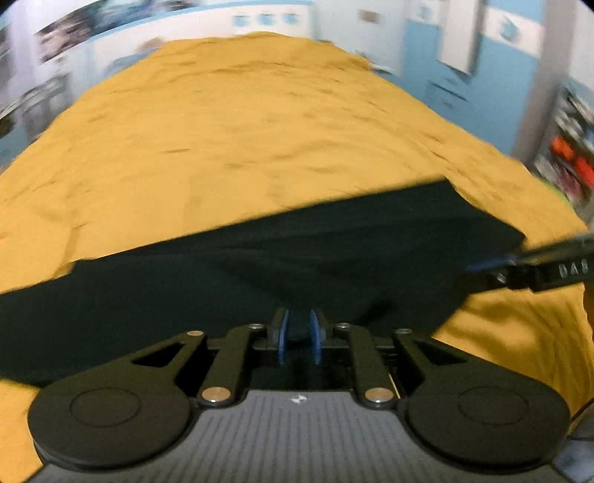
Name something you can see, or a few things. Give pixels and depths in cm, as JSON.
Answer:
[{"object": "pants", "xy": [260, 268], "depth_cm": 25.6}, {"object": "bedspread", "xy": [260, 130], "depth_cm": 56.4}]

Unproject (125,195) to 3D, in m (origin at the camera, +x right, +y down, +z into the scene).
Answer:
(-0.295, -0.089, 0.408)

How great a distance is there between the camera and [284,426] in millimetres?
51

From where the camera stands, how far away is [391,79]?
1.53 meters

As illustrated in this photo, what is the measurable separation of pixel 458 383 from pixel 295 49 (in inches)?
59.36

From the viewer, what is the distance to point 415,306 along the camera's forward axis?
0.23 m

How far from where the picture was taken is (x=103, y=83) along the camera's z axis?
89.2 cm

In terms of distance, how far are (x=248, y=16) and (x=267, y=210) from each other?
175.1 centimetres

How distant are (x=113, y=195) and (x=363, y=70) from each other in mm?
1258

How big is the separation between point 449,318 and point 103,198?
541 mm

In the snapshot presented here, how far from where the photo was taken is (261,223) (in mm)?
344

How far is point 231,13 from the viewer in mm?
1279

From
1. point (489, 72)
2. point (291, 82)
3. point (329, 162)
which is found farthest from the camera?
point (489, 72)

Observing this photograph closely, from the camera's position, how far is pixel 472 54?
3.563 ft

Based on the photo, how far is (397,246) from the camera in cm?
29.6

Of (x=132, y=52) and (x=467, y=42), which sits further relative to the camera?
(x=132, y=52)

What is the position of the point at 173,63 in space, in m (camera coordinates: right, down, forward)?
(-0.603, -0.901, 1.042)

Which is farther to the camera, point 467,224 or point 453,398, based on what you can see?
point 467,224
